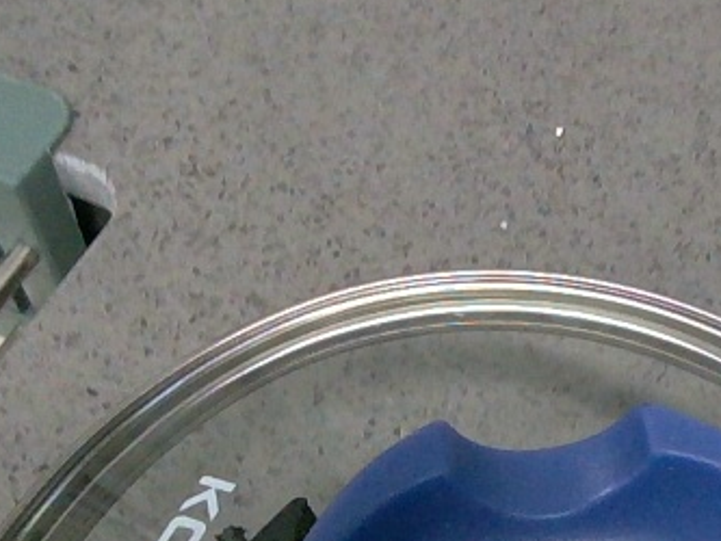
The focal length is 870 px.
1. Does the spot at column 239, row 72 fall at a range of less than 70 cm from the camera?
1) No
2) Yes
2) Yes
2. Is the distance from the camera to the spot at column 11, row 206 greater than the distance to the spot at column 533, row 436?
1) Yes
2) No
1) Yes
3. The spot at column 661, row 180 — depth?
1) 25.7 cm
2) 51.2 cm
1) 25.7 cm
4. What depth would a depth sensor at the camera report for the spot at column 535, row 161?
1) 39.7 cm
2) 91.6 cm
3) 60.3 cm
4) 26.1 cm
4) 26.1 cm
